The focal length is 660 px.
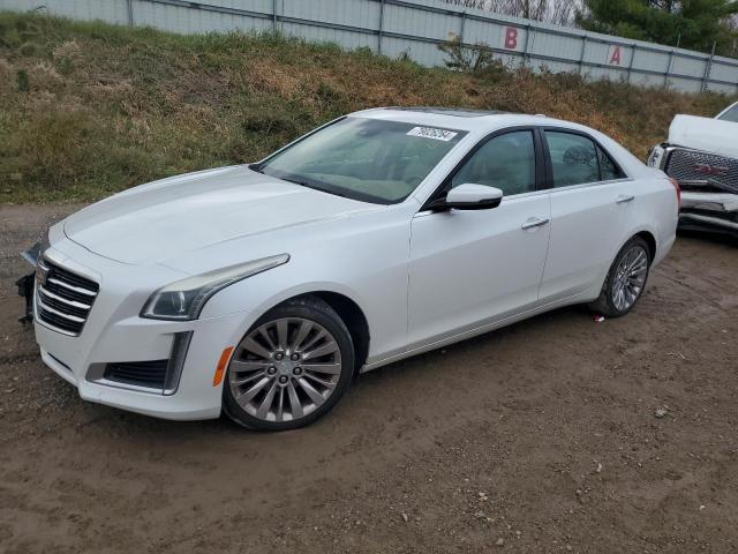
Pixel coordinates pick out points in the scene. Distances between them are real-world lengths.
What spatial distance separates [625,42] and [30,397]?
25.0 m

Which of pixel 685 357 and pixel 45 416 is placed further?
pixel 685 357

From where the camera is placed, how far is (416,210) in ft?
12.1

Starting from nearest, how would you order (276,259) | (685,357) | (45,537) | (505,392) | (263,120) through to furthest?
(45,537), (276,259), (505,392), (685,357), (263,120)

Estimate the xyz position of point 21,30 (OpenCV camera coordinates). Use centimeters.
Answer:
(-645, -457, 1216)

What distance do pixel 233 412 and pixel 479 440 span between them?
50.4 inches

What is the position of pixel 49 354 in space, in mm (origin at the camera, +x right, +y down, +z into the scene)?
(-1606, 391, 3291)

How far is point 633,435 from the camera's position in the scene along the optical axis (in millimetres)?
3590

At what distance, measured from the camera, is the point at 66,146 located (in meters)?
8.54

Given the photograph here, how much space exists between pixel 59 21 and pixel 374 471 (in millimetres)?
12845

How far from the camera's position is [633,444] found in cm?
350

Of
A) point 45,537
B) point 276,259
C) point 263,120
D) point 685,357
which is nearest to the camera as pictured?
point 45,537

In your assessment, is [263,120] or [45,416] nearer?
[45,416]

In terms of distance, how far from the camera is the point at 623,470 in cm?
327

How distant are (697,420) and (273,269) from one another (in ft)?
8.57

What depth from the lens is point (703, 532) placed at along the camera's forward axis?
2869 millimetres

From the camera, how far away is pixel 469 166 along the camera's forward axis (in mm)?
4043

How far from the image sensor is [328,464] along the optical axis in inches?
124

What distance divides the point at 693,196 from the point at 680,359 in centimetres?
407

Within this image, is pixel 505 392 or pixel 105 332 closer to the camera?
pixel 105 332

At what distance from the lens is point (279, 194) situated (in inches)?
153

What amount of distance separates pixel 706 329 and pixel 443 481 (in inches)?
128

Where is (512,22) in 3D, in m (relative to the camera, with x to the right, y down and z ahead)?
(4.46, -7.89, 20.36)
